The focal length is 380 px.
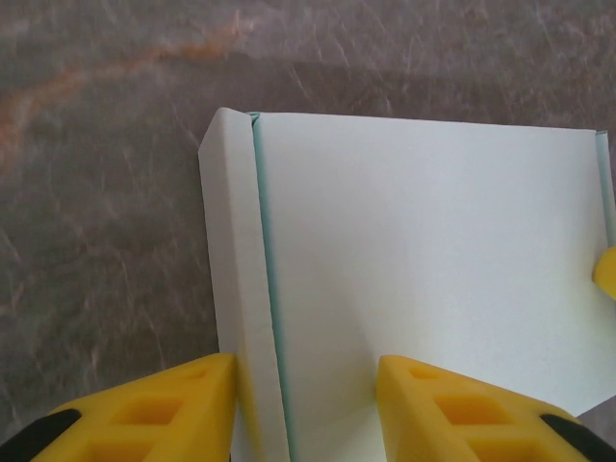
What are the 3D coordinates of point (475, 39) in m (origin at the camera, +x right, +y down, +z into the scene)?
(0.083, -0.093, 0.181)

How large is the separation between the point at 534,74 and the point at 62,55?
8.54 inches

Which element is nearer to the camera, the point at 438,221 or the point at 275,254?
the point at 275,254

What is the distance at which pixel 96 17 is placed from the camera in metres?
0.108

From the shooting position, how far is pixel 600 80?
23.0 cm

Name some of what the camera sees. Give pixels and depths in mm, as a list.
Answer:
- box (423, 250): 106 mm

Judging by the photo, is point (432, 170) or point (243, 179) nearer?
point (243, 179)

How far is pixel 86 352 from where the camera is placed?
0.102m

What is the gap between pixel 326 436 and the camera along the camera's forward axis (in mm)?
87

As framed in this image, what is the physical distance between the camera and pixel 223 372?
80 mm

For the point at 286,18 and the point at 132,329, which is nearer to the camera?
the point at 132,329

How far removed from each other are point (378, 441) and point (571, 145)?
128mm

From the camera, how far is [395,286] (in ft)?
0.330

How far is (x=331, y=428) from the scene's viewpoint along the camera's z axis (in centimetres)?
8.8

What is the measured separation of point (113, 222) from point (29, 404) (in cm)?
5.1

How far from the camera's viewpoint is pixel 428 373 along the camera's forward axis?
79mm

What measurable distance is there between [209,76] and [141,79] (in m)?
0.021

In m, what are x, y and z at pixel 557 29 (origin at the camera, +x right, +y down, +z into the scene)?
(0.144, -0.115, 0.213)
